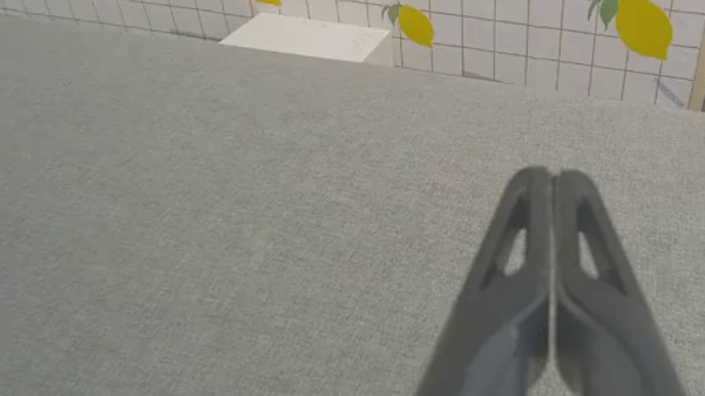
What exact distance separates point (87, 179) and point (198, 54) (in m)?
0.15

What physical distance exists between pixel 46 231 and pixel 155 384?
0.12m

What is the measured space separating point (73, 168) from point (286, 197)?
11.9cm

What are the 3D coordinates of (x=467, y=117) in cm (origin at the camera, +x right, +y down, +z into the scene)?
(7.1, -4.9, 41.7)

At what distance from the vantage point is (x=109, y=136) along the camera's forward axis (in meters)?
0.42

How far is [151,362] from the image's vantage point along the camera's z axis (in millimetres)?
294

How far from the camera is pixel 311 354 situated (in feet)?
0.94

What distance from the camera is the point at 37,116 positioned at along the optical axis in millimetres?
454

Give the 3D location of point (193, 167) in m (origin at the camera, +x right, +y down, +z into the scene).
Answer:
(-0.081, -0.017, 0.394)

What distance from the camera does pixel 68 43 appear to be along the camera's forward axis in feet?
1.82

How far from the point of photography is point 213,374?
0.28m

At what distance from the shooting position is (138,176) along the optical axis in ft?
1.28

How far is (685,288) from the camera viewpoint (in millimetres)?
284

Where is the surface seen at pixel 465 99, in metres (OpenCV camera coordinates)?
(0.073, -0.063, 0.435)

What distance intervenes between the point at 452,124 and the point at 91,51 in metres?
0.28

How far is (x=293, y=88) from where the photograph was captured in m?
0.46

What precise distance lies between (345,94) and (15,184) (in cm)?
18.2
